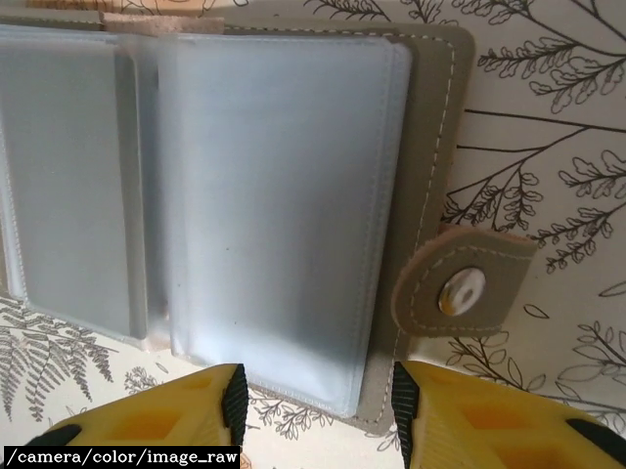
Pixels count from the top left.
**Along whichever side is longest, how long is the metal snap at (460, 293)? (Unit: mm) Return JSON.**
{"result_mm": 13}

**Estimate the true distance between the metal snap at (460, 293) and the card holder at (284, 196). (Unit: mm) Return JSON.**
{"result_mm": 46}

